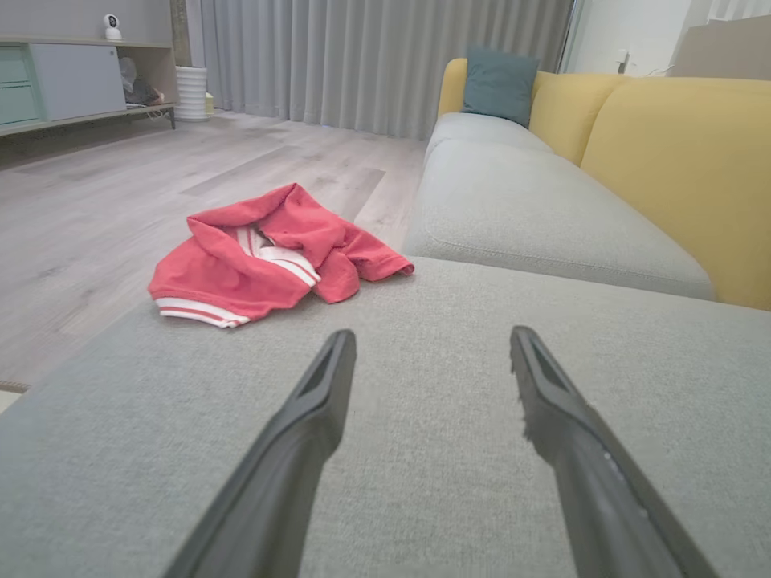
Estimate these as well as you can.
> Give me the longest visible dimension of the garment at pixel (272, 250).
0.19 metres or so.
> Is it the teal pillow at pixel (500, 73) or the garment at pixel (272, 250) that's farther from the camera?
The teal pillow, by depth.
